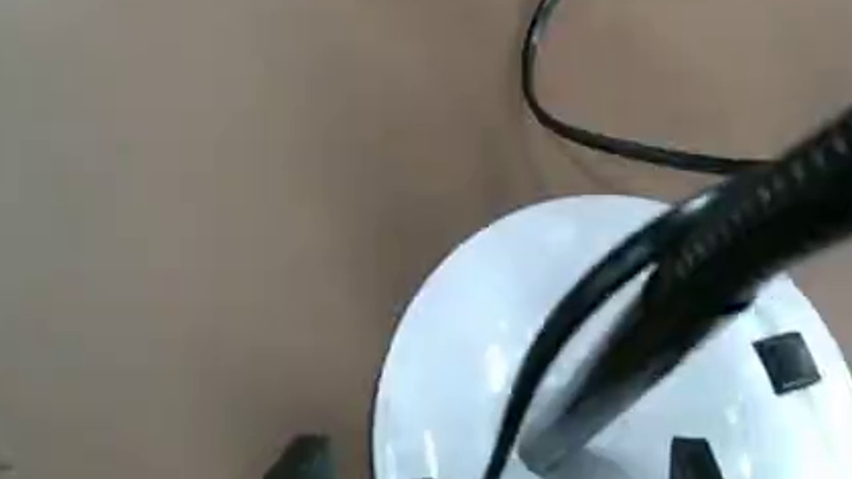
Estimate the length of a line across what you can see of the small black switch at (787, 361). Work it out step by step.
Real span ≈ 1.7 cm
Opposite edges: (774, 334), (800, 388)
Span in the image = sqrt((800 - 774)^2 + (388 - 334)^2) = 60 px
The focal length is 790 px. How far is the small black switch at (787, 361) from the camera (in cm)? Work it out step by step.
Distance from the camera = focal length * real span / span in the image = 790 * 1.7 / 60 = 22.4 cm
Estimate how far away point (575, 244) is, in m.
0.235
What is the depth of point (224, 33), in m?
0.252
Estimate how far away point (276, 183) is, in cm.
23.3
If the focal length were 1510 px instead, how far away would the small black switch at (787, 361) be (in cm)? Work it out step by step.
Distance from the camera = focal length * real span / span in the image = 1510 * 1.7 / 60 = 42.8 cm
